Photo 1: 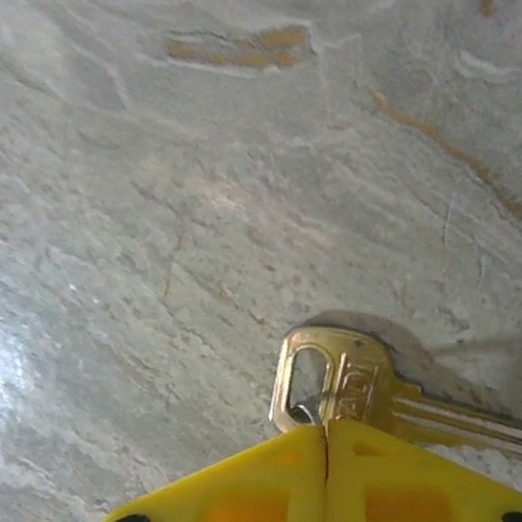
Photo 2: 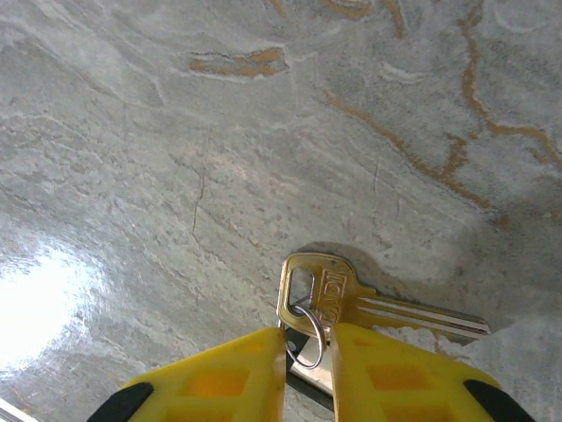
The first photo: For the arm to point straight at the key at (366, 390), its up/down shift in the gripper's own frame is 7 mm up.
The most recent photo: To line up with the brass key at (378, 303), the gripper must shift right.
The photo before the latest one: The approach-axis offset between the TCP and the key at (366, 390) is 7 mm.
